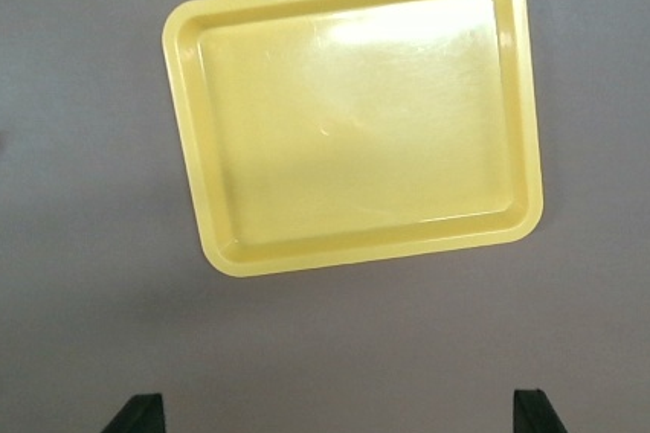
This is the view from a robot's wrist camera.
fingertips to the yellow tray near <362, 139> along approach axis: 43 cm
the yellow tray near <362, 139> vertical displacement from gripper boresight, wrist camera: Up by 6 cm
